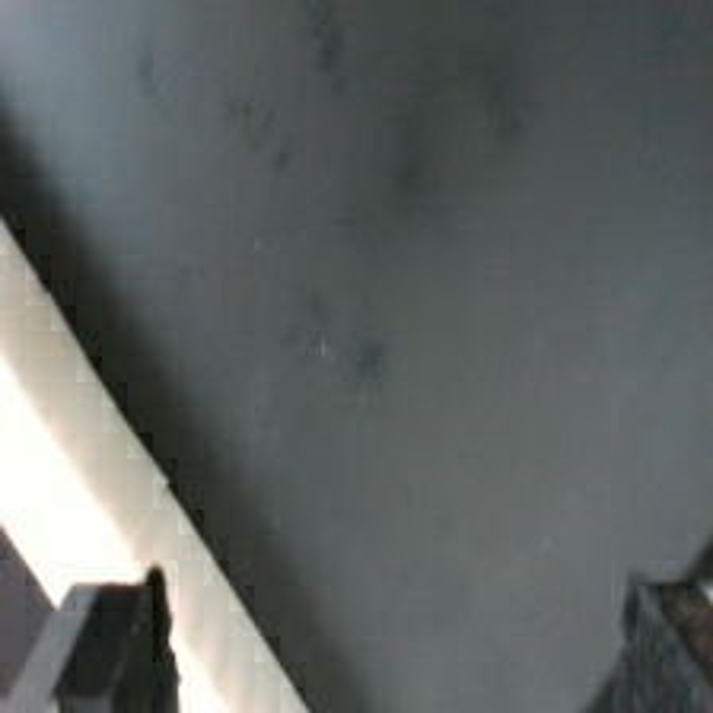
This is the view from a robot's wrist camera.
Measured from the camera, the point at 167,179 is 15.7 cm away.
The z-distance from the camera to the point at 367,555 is 17.2 cm.
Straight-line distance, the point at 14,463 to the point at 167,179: 6.6 cm.
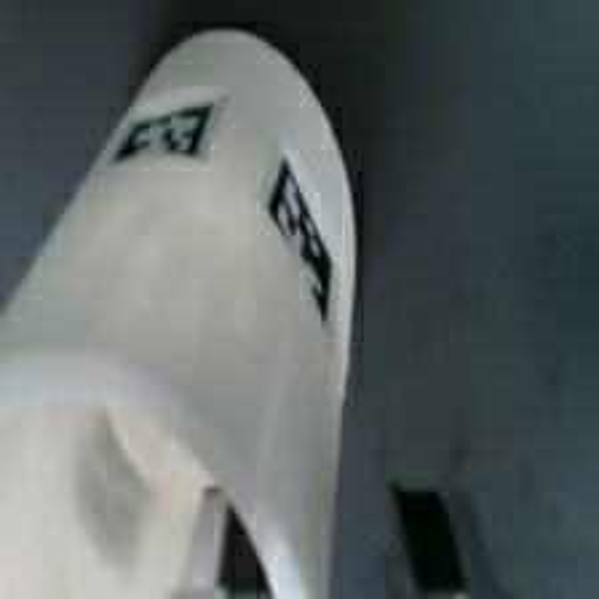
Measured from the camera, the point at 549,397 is 16.5 cm away.
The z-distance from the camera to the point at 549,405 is 16.6 cm.
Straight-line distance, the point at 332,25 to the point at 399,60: 2.3 cm.
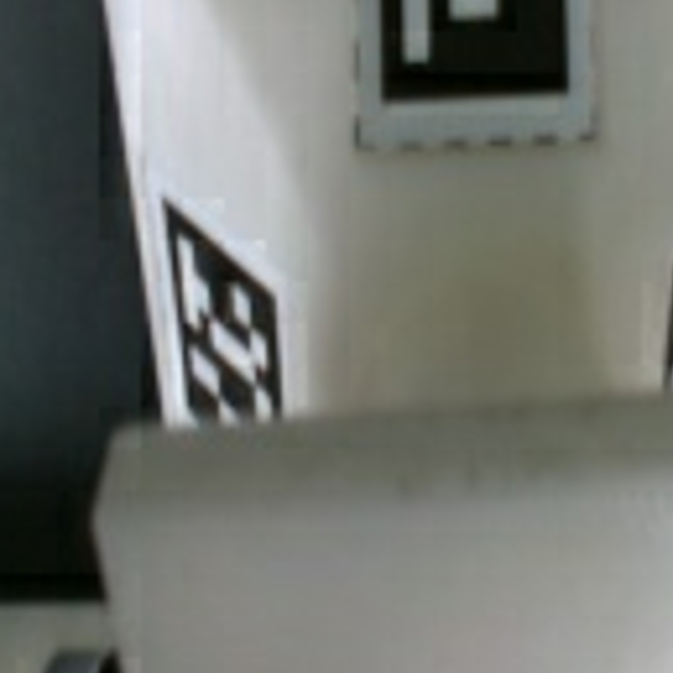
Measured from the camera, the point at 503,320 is 8.8 cm away.
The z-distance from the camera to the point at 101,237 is 12.5 cm.
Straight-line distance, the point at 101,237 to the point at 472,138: 6.2 cm.
